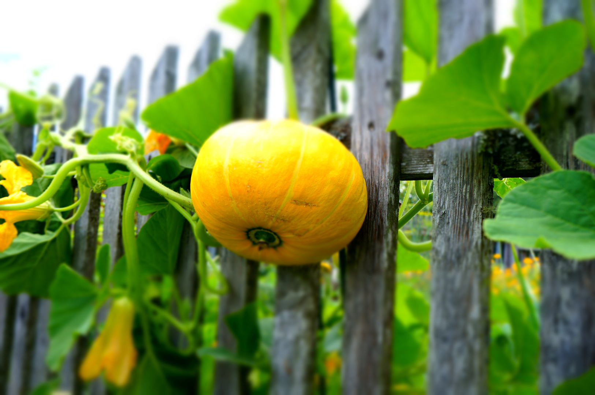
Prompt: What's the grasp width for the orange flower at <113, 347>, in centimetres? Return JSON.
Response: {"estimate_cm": 5.3}

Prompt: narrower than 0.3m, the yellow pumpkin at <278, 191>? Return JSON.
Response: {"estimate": true}

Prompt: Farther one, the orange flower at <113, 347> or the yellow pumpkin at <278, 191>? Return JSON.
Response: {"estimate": "orange flower"}

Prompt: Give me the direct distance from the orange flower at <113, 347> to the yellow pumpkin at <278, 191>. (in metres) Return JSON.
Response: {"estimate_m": 0.335}

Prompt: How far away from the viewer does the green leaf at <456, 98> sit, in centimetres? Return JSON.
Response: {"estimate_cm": 44.4}

